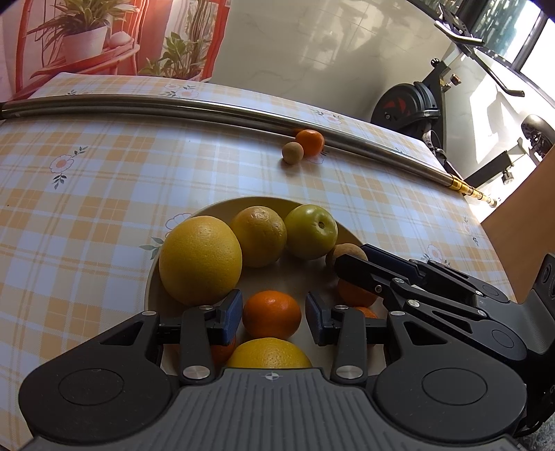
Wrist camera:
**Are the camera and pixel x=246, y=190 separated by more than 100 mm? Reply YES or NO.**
YES

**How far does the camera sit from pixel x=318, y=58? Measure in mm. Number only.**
1164

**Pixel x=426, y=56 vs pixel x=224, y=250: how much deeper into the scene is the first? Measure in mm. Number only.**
928

